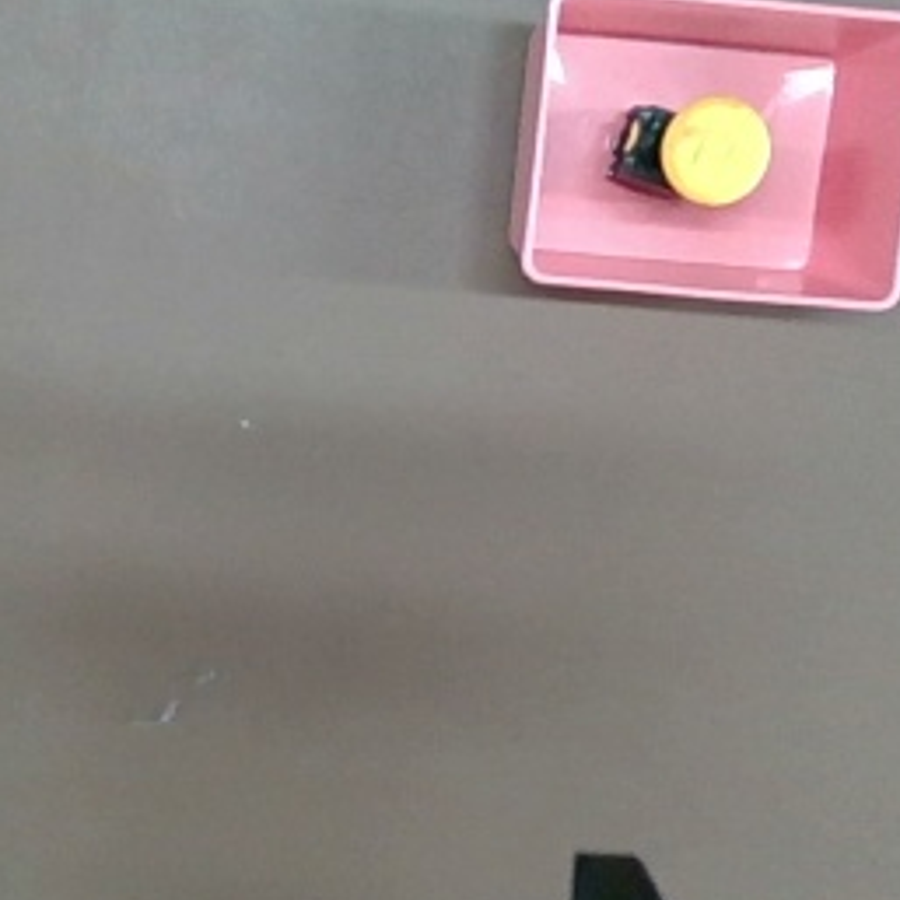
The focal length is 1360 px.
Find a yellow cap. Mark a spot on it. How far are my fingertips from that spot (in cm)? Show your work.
Where the fingertips would meet: at (185, 887), depth ≈ 16.4 cm
Yellow cap: at (712, 141), depth ≈ 49.0 cm
Ahead = object depth − fingertip depth = 49.0 − 16.4 = 32.6 cm
Right of the fingertips ≈ 16.9 cm
Down from the fingertips ≈ -15.1 cm
Total distance = √(ahead² + right² + down²) = √(32.6² + 16.9² + (-15.1)²) = 39.7 cm
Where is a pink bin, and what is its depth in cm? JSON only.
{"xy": [838, 82], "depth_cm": 55.3}
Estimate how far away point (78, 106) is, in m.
0.56
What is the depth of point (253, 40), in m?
0.55
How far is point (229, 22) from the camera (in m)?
0.55
